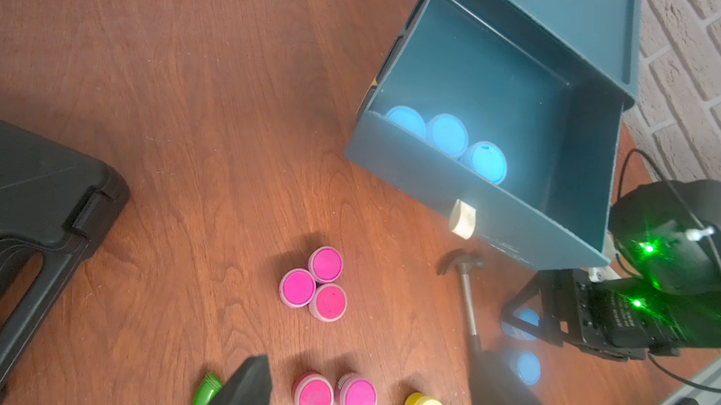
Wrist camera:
How much farther forward along the approach axis is the black case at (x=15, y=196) than the fingertips?
=> 142 millimeters
Is the black case right of the gripper or left of it?
=> left
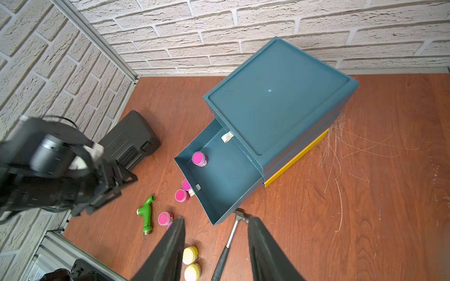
How much farther forward along the approach axis is the hammer than the fingertips?
=> 220 millimeters
Is the hammer right of the gripper or left of it?
=> right
